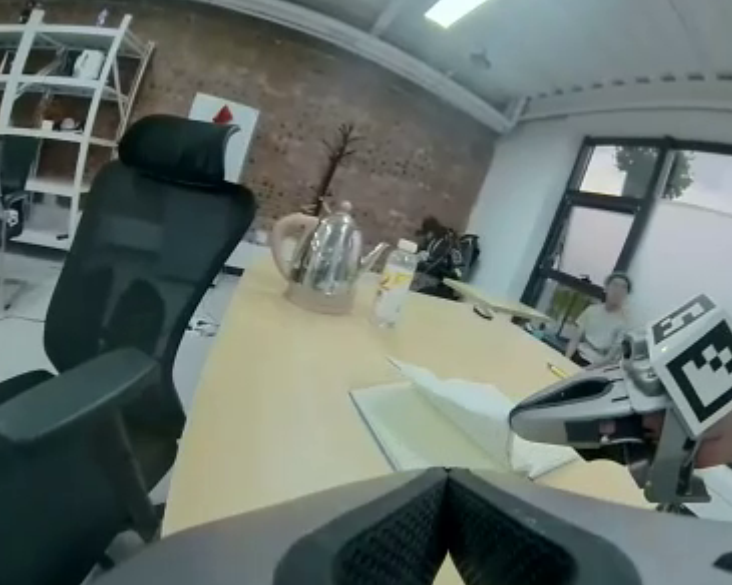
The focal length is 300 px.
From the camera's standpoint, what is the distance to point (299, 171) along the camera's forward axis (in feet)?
10.329

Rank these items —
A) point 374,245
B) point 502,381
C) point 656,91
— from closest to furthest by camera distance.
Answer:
point 502,381
point 656,91
point 374,245

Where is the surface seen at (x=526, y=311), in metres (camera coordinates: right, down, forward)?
(1.134, 0.122, 1.951)

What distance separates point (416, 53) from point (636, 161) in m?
2.568

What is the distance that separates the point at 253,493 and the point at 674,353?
31.8cm

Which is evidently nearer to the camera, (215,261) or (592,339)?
(215,261)

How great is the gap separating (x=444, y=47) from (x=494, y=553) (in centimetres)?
375.8

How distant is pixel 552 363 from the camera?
2.534ft

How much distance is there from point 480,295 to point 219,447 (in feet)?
6.564

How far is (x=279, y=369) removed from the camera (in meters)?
0.405

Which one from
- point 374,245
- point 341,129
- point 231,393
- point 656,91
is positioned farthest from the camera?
point 374,245

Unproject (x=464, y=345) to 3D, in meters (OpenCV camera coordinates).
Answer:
(0.239, 0.130, 0.709)

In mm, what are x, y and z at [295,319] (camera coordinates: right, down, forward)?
(-134, 50, 585)

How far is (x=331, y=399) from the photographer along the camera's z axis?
369 millimetres

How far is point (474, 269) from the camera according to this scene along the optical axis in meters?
3.513

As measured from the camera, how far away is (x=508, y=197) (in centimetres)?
323.0

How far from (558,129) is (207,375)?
3794 mm

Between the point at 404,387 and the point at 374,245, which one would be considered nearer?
the point at 404,387

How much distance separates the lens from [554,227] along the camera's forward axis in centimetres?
282.4

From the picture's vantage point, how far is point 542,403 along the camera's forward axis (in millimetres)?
219

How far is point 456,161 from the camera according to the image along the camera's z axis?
352.6 centimetres

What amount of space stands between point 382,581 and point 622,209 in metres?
3.271

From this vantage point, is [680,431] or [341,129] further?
[341,129]
